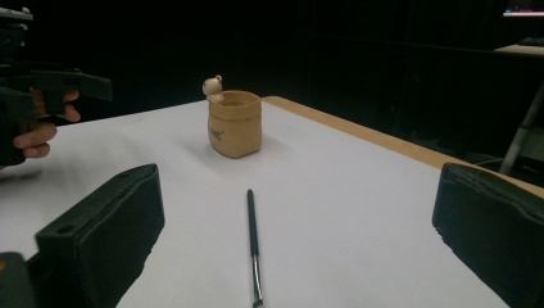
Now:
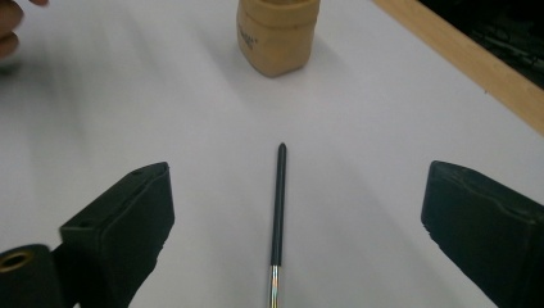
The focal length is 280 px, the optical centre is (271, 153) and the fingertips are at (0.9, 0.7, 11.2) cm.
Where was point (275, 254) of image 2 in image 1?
[254, 248]
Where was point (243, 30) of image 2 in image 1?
[212, 129]
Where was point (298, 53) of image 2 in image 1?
[252, 137]
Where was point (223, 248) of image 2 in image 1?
[210, 254]
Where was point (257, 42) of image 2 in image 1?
[223, 133]
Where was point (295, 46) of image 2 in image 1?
[250, 133]
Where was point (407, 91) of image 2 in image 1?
[336, 155]
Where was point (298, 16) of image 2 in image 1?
[248, 111]
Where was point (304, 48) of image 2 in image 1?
[256, 134]
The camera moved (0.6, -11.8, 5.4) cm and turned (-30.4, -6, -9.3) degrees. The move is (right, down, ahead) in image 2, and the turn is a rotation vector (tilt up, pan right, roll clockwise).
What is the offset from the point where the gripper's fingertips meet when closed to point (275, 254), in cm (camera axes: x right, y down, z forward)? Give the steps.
In image 1: (254, 248)
Lens distortion: small
With the camera's turn undone = (254, 248) rotated by (30.4, 6, 9.3) degrees = (281, 94)
Shift in y = 94 - 254 = -160 px
Pixels from centre = 94 - 153 = -59 px
Depth = (focal length * move down - pixels from centre * move ahead) / shift = (280 * (-11.8) - (-59) * 5.4) / (-160) = (-3304 - (-318.6)) / (-160) = -2985.4 / (-160) = 18.7 cm
Right of the camera = (x - centre x) * depth / focal length = (275 - 271) * 18.7 / 280 = 0.3 cm
Down from the camera = (y - centre y) * depth / focal length = (254 - 153) * 18.7 / 280 = 6.7 cm
From the fingertips = (right, down, depth) - fingertips = (0.3, 6.7, 18.7) - (0.9, 0.7, 11.2) = (-0.6, 6.0, 7.5) cm
Between the fingers? no
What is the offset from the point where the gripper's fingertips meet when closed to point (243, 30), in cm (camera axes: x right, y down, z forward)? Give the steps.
In image 1: (212, 129)
Lens distortion: small
With the camera's turn undone = (212, 129) rotated by (30.4, 6, 9.3) degrees = (252, -52)
Shift in y = -52 - 30 = -82 px
Pixels from centre = -52 - 153 = -205 px
Depth = (focal length * move down - pixels from centre * move ahead) / shift = (280 * (-11.8) - (-205) * 5.4) / (-82) = (-3304 - (-1107)) / (-82) = -2197 / (-82) = 26.8 cm
Right of the camera ≈ -2.7 cm
Down from the camera ≈ -11.9 cm
From the fingertips = (right, down, depth) - fingertips = (-2.7, -11.9, 26.8) - (0.9, 0.7, 11.2) = (-3.6, -12.6, 15.6) cm
Between the fingers? no
